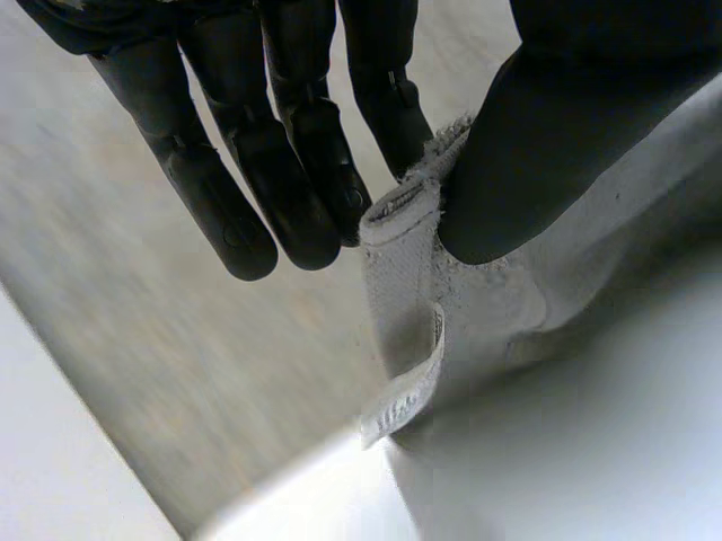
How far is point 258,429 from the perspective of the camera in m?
0.549

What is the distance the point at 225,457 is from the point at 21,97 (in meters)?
0.509

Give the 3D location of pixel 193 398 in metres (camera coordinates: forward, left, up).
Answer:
(0.549, 0.210, -0.155)

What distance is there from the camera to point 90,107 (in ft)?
1.804

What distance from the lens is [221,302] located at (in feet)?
1.828

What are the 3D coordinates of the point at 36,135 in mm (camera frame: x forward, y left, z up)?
(541, 402, 171)

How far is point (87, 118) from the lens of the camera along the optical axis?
55.0 centimetres

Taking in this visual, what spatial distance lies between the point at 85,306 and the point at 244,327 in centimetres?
19.7

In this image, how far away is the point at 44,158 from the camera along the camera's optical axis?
0.542 metres

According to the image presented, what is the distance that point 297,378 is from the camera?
0.554m

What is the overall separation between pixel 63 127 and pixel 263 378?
1.309 ft

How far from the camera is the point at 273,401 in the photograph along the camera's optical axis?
21.69 inches

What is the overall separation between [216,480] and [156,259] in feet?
0.933

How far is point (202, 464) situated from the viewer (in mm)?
544

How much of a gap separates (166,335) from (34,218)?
0.215 meters

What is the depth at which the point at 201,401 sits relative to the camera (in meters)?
0.549

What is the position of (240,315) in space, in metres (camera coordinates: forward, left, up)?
(0.555, 0.152, -0.051)

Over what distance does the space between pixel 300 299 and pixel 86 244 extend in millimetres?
275
